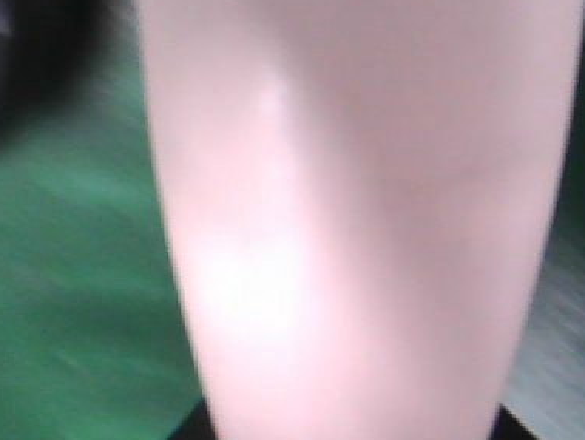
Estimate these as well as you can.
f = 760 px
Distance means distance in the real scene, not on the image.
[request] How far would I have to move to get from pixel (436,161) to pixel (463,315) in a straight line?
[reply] approx. 16 millimeters
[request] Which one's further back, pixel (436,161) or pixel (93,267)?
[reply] pixel (93,267)
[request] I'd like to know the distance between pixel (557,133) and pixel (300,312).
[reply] approx. 34 millimeters
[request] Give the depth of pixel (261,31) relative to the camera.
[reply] approx. 68 millimeters
